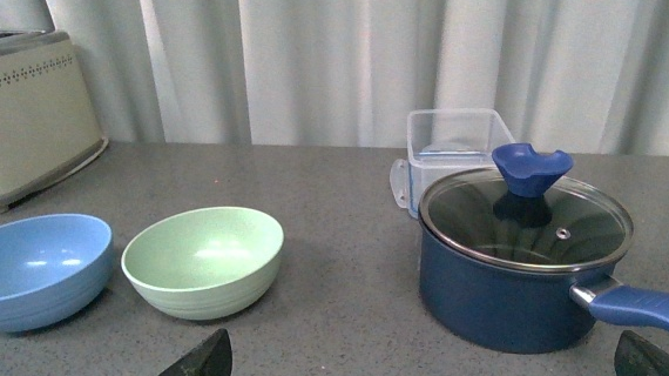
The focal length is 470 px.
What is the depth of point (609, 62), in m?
0.684
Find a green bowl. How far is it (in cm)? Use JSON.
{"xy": [202, 263], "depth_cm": 45.7}
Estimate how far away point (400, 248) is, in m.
0.507
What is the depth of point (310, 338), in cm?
38.6
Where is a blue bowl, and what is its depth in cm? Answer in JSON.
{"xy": [55, 257], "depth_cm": 44.9}
